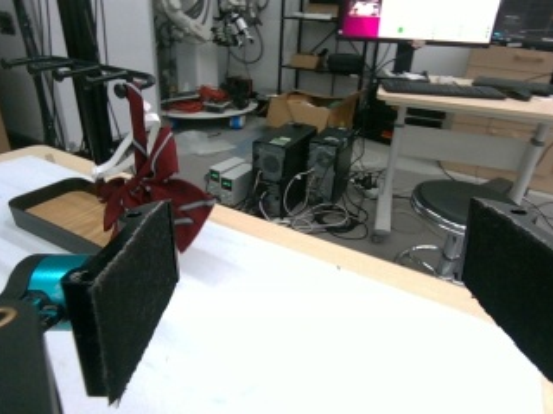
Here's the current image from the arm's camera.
So how much further back is the point at x=161, y=28 than the point at x=529, y=318, then? Tell me briefly.
Answer:
Approximately 114.2 inches.
What's the camera's distance to the point at x=332, y=335? Tell me briefly.
Answer:
13.3 inches.
Check whether the distance from the camera to the point at x=424, y=311 exceeds 30 inches. Return a boolean.
Answer:
false
Depth estimate for the point at x=387, y=211, please. Tell me briefly.
Answer:
I'd say 70.6 inches.
Next: the point at x=450, y=330 or the point at x=151, y=95, which is closer to the camera? Tell me briefly.
Answer:
The point at x=450, y=330, I think.
